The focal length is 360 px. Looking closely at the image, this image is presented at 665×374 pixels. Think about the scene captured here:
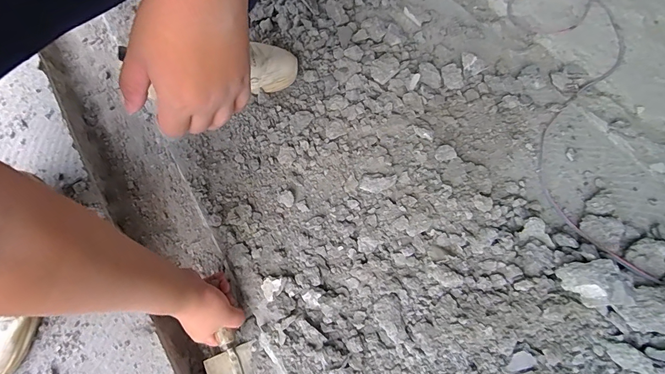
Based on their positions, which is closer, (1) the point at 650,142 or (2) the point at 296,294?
(2) the point at 296,294

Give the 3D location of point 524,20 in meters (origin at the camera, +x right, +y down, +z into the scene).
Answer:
(0.423, -0.366, 0.784)

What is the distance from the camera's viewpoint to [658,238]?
21.14 inches

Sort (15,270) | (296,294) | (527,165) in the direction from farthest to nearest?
(527,165) → (296,294) → (15,270)

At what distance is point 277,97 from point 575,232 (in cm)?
53.7

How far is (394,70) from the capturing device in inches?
26.13

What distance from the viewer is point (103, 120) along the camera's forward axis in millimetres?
692

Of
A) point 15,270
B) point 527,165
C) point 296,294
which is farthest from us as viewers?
point 527,165

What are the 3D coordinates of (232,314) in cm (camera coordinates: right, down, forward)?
(-13.2, 16.9, 47.1)

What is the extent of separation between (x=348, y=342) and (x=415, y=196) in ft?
0.765

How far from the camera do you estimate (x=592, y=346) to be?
478mm

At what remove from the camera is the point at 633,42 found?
2.431 feet

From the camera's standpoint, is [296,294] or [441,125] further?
[441,125]

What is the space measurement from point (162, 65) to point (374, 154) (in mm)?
384

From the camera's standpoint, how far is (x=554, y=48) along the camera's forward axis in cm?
74.8

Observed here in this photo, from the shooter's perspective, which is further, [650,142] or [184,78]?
[650,142]

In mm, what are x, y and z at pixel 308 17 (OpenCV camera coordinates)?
(-49, -340, 716)

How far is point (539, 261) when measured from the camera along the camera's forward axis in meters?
0.509

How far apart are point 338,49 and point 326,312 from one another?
479 millimetres

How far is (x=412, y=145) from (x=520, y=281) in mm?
257

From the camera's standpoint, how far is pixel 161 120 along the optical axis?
29.0 centimetres

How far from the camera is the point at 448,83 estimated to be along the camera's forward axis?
66.1cm

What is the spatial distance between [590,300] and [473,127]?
31.4cm
